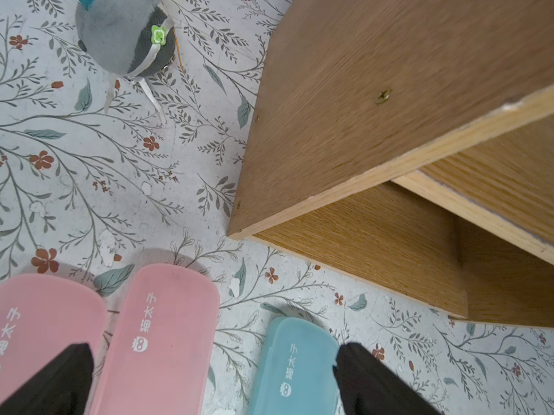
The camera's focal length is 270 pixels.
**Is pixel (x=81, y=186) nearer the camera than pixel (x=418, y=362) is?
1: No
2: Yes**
2

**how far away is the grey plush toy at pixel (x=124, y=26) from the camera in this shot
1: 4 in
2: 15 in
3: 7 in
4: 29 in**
3

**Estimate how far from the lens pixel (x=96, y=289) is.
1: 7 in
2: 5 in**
1

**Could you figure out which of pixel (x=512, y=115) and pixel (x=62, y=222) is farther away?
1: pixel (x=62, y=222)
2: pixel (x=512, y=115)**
1

